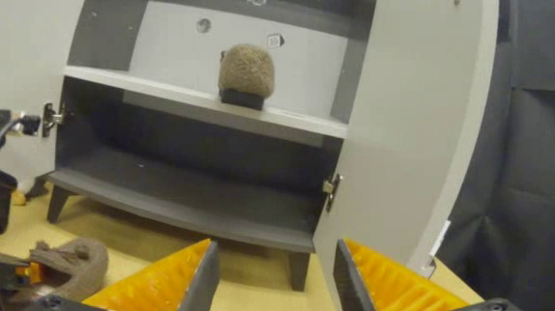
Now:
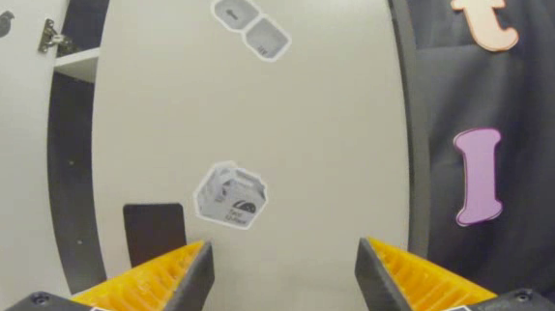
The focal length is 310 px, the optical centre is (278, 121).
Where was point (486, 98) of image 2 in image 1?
hidden
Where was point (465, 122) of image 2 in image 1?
hidden
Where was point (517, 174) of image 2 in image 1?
hidden
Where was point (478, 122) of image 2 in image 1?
hidden
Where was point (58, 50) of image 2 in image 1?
out of view
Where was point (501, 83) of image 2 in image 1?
hidden
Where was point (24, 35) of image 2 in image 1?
out of view
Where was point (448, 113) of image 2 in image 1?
hidden
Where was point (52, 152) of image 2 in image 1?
out of view
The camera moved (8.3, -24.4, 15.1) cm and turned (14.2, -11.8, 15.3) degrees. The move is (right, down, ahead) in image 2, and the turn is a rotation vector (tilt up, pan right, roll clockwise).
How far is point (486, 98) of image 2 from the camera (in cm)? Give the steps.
In image 1: hidden, so can't triangulate
Depth ≈ 73.4 cm
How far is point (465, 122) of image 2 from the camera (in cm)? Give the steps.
In image 1: hidden, so can't triangulate
Depth ≈ 73.8 cm
